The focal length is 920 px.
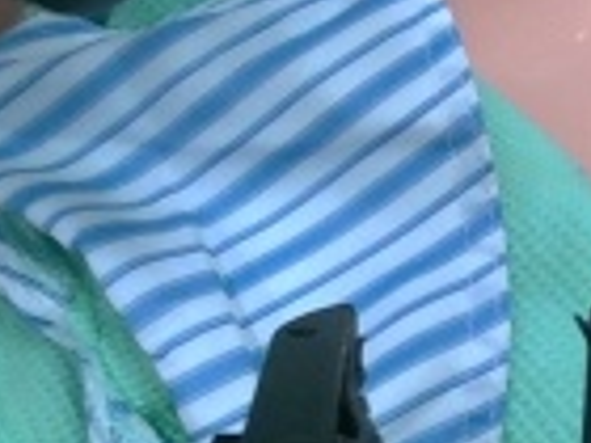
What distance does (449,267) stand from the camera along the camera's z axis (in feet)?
0.545

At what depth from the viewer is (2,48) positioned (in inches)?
7.44

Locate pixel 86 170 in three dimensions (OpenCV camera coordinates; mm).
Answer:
(-38, -9, 179)

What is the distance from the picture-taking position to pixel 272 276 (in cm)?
17.2

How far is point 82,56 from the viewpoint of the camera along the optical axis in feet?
0.609

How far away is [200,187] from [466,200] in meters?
0.051

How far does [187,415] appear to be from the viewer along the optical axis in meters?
0.153

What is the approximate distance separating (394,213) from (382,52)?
29 mm

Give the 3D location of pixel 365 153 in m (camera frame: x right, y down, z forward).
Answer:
(0.013, -0.012, 0.173)

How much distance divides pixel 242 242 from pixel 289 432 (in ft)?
0.331

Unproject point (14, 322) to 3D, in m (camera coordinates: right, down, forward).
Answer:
(-0.055, 0.021, 0.189)

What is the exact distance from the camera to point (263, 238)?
0.578ft

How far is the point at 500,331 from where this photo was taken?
158 mm

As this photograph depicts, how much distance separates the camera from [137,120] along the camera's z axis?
0.596 ft

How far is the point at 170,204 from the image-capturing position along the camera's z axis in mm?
179

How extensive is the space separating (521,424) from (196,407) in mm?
56

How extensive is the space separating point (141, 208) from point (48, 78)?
32mm
